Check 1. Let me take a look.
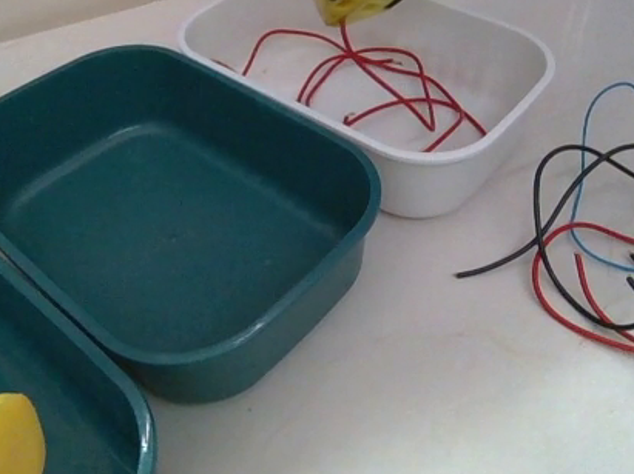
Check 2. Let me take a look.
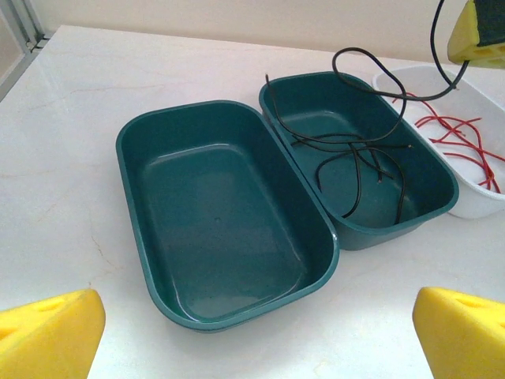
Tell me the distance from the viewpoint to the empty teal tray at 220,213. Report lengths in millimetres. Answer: 347 mm
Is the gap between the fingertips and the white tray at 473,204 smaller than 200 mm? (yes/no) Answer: no
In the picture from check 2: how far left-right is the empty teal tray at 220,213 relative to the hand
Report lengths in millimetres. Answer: 39 mm left
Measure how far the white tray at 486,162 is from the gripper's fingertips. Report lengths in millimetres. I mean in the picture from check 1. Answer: 288 mm
